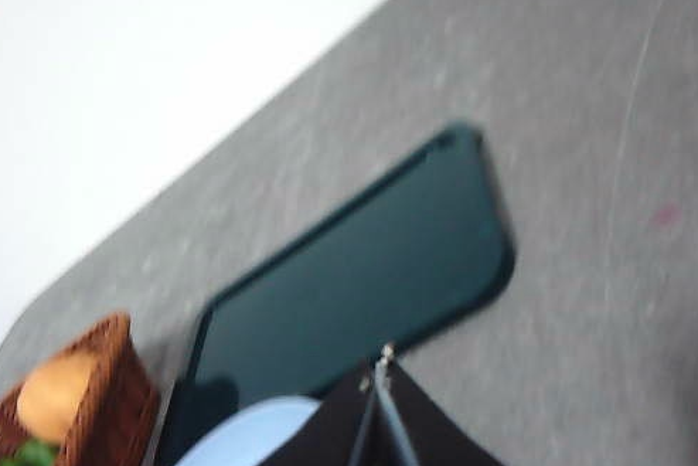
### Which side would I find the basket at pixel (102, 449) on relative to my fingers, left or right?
left

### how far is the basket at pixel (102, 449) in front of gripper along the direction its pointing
22.3 cm

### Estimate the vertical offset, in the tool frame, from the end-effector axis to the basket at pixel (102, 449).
down by 18.5 cm

